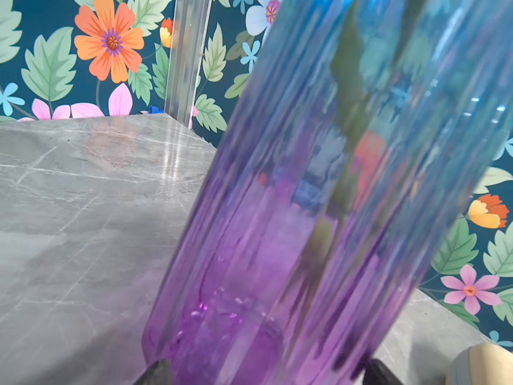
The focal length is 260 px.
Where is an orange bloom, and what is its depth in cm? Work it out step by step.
Location: (109, 44)
Opposite edges: (82, 59), (135, 20)
Size in the image = sqrt((135 - 82)^2 + (59 - 20)^2) = 66 px
Real size ≈ 8.1 cm
Distance from the camera = focal length * real size / size in the image = 260 * 8.1 / 66 = 31.9 cm
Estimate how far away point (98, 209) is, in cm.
21.7
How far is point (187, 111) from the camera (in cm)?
44.6
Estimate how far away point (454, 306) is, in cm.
34.4
